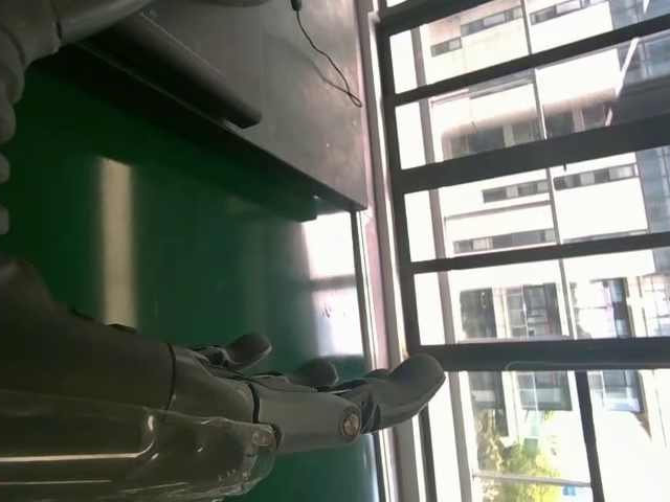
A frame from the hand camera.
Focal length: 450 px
Please report how much more distance separates the camera from the spot at (449, 68) than from the spot at (566, 267). I need it in meters. -> approximately 0.60 m
Looking at this photo, what's the depth of the spot at (171, 217)? I need it in meters. -> approximately 0.45 m
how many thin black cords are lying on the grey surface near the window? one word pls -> One
I'd like the distance from the camera to the spot at (481, 388). I need it in meters. -> approximately 2.96 m
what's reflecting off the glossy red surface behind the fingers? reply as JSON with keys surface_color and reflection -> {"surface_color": "green, not red", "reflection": "bright patches of light"}
I need to know which of the point at (188, 261) and the spot at (464, 478) is farther from the camera. -> the spot at (464, 478)
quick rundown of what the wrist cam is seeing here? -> The view is turned sideways, with dark robotic fingers reaching in along the bottom and part of another grey mechanical piece at the top left. Behind them is a shiny green surface next to a grey one with a thin black cord on it. Dark-framed windows on the right look out on a pale building and a bit of greenery.
